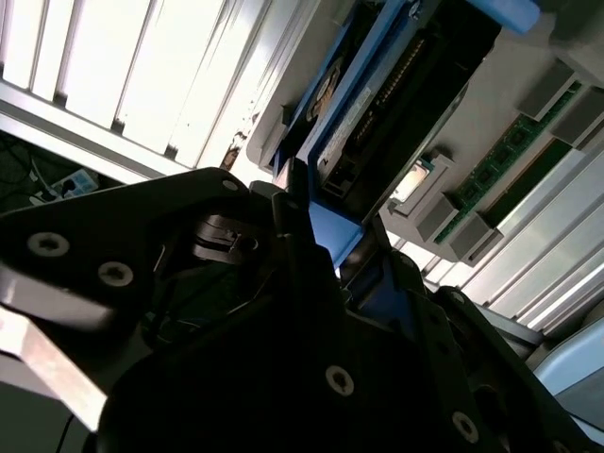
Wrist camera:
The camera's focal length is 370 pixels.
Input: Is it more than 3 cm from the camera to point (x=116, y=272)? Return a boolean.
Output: true
